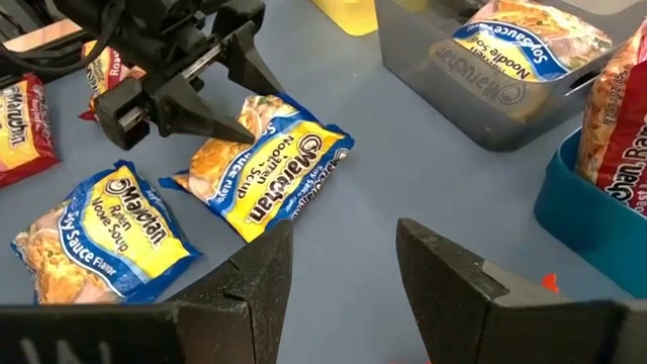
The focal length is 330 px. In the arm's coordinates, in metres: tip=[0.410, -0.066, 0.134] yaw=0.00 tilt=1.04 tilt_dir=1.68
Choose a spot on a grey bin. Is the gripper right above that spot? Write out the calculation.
Grey bin: at (506, 91)
Where the gripper would land: (377, 331)
Error right in the image ~ 0.107 m
Error up in the image ~ 0.135 m
Image right, in the arm's axes = (cos(yaw), sin(yaw)) = (cos(0.00), sin(0.00)) = (1.000, 0.000)
Image up, in the arm's axes = (-sin(yaw), cos(yaw)) = (0.000, 1.000)
Move = error right * image right + error up * image up = 0.107 * (1.000, 0.000) + 0.135 * (0.000, 1.000) = (0.107, 0.135) m
New position = tip + move = (0.410, -0.066) + (0.107, 0.135) = (0.517, 0.069) m
Distance to move = sqrt(0.107**2 + 0.135**2) = 0.172 m
Lined up (within 0.02 m)? 0.172 >= 0.02, so no
